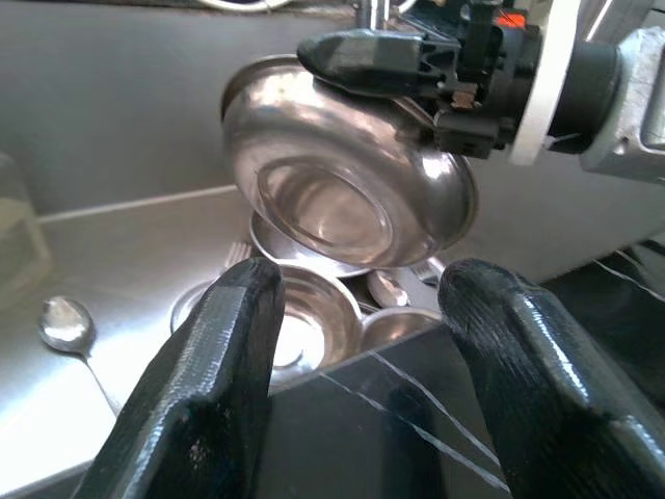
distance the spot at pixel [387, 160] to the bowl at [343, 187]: 4.4 cm
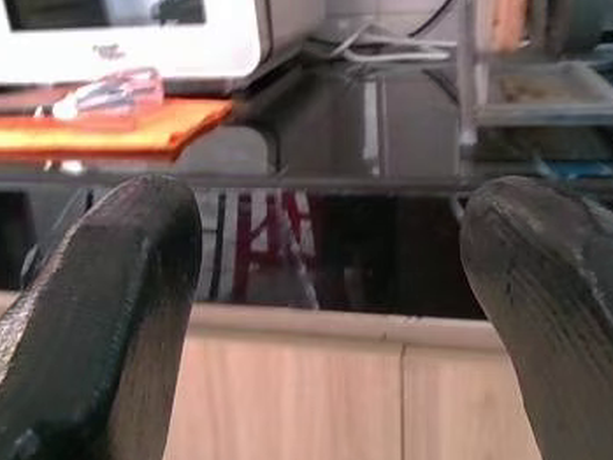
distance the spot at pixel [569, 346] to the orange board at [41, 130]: 56.9 cm
